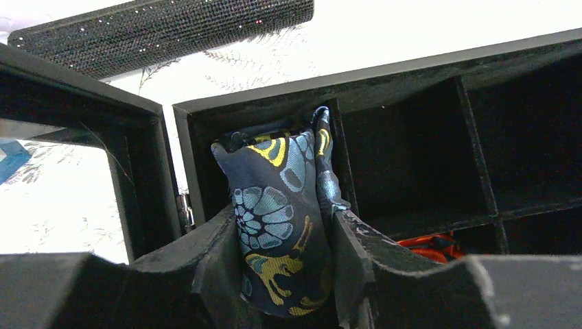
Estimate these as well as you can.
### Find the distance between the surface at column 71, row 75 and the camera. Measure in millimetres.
87 mm

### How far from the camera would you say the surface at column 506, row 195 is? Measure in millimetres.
201 mm

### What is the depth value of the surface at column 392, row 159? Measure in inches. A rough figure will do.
8 in

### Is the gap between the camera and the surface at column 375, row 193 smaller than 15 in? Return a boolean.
true

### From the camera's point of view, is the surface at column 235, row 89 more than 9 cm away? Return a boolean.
true

